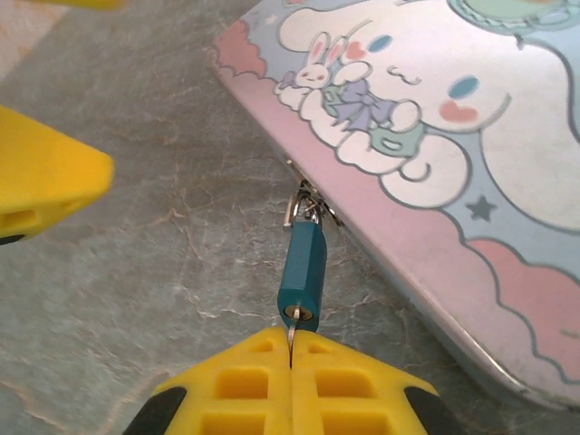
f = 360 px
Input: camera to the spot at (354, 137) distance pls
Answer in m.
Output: 0.10 m
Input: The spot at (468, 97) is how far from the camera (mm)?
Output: 92 mm
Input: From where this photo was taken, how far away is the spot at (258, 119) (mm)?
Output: 120 mm
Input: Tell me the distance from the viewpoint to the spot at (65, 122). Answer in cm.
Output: 34 cm
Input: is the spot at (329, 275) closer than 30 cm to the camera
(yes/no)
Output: Yes
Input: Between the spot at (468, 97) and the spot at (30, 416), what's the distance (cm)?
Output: 25 cm
